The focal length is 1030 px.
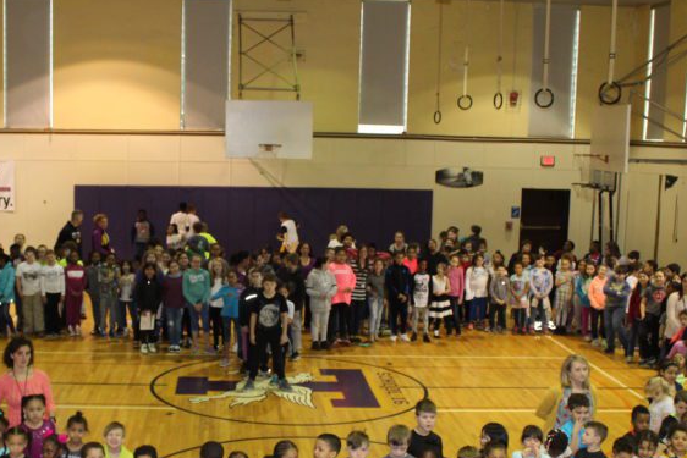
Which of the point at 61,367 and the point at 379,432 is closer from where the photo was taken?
the point at 379,432

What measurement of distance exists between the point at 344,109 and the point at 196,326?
291 inches

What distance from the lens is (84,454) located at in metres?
6.98

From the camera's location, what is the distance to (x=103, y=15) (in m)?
21.0

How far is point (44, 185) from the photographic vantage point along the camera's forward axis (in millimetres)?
20937

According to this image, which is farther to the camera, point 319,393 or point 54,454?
point 319,393

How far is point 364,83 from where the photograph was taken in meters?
21.7

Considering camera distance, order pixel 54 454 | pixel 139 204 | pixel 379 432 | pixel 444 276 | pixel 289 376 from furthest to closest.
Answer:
pixel 139 204, pixel 444 276, pixel 289 376, pixel 379 432, pixel 54 454

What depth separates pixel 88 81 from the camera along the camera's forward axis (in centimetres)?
2098

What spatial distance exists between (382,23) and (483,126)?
119 inches

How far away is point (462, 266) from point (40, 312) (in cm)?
684

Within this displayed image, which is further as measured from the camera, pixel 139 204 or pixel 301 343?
pixel 139 204

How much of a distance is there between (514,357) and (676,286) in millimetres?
2519

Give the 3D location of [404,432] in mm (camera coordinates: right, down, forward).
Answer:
(435, 1475, 7410)

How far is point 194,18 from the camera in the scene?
21150mm

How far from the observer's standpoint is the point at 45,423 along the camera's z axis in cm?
806

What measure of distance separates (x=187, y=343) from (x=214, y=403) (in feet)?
10.6

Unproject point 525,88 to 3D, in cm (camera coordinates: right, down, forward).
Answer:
(375, -291, 2217)

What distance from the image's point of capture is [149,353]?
48.4 ft

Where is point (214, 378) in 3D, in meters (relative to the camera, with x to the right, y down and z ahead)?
(-1.71, 1.98, 13.48)

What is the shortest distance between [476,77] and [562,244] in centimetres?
399

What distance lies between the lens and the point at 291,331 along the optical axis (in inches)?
567

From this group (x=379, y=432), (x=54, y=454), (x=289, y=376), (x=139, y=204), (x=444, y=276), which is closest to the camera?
(x=54, y=454)
